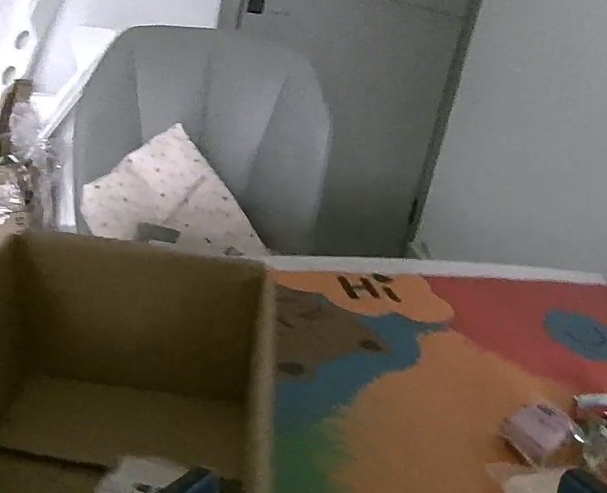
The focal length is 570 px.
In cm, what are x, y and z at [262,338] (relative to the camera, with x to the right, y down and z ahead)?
(-1.9, 4.1, 25.7)

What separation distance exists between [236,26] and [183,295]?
1.653 meters

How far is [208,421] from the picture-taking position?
1.057 feet

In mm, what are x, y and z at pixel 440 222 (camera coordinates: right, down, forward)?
(503, -93, 2064)

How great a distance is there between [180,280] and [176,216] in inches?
27.72

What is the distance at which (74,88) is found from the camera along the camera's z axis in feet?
5.289

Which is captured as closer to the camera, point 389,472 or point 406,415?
point 389,472

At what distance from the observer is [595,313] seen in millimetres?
560

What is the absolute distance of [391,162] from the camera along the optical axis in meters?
2.110

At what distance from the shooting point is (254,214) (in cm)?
107.8

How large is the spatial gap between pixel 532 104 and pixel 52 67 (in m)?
1.493

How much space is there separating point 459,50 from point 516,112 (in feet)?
1.464

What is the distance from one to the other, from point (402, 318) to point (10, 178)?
1.422 metres

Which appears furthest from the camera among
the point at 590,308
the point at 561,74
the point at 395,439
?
the point at 561,74

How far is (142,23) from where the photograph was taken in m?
1.696

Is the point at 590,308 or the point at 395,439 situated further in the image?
the point at 590,308

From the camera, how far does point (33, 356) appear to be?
32.6cm

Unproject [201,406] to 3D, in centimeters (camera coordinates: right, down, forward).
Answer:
(-6.3, 9.5, 33.2)

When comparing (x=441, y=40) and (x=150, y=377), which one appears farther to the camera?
(x=441, y=40)

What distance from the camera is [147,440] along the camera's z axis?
299mm

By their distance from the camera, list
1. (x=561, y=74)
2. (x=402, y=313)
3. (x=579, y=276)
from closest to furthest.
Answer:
1. (x=402, y=313)
2. (x=579, y=276)
3. (x=561, y=74)

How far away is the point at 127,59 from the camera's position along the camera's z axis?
3.227 ft

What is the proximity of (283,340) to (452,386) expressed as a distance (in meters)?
0.133
